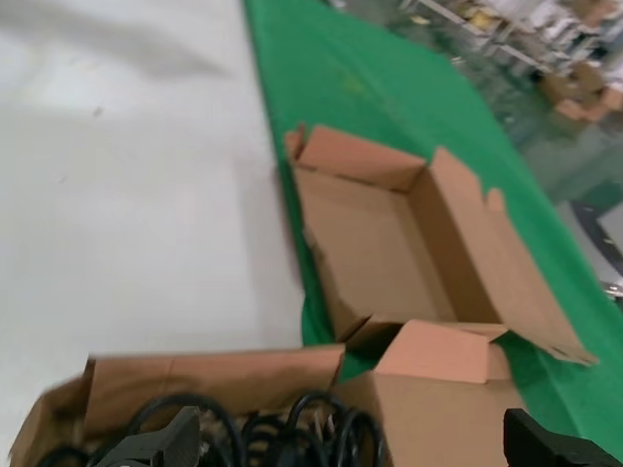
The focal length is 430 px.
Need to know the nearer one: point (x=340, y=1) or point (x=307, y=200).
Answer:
Point (x=307, y=200), it seems.
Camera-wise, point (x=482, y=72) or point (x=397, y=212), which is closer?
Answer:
point (x=397, y=212)
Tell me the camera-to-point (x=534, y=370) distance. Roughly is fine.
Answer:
Depth: 471 millimetres.
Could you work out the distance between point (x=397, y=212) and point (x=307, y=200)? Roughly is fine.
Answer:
I get 136 millimetres.
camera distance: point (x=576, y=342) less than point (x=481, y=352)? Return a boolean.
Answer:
false
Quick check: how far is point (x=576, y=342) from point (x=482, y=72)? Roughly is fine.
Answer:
It's about 4043 millimetres.
